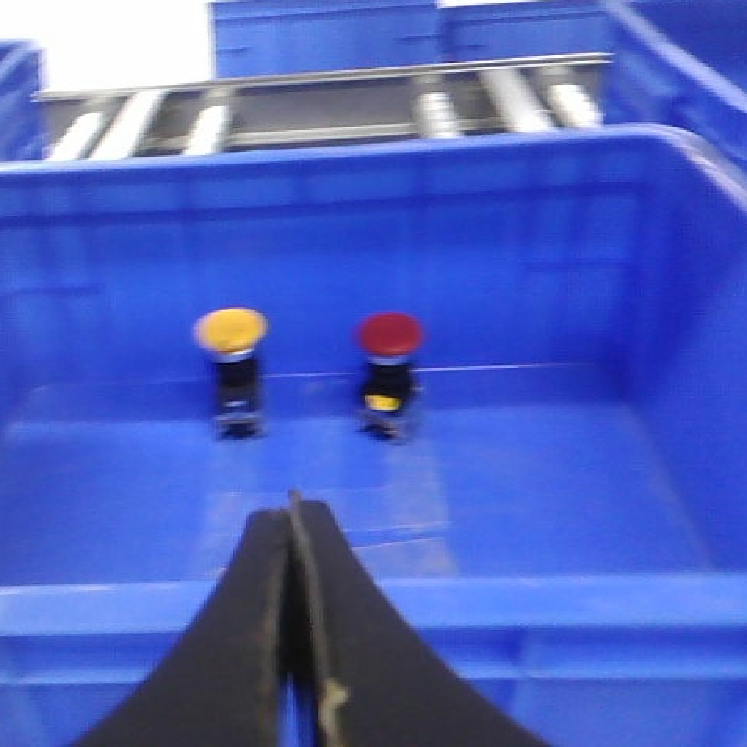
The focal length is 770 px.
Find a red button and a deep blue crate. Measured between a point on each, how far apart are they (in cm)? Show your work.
Red button: at (390, 332), depth ≈ 44.2 cm
Deep blue crate: at (14, 500), depth ≈ 46.1 cm
Gap in the image plane ≈ 24.3 cm
Depth gap = 46.1 - 44.2 = 1.9 cm
Distance = √(gap in the image plane² + depth gap²) = √(24.3² + 1.9²) = 24.4 cm
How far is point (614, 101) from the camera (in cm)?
64.6
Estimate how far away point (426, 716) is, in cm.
6.4
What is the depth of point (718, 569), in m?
0.376
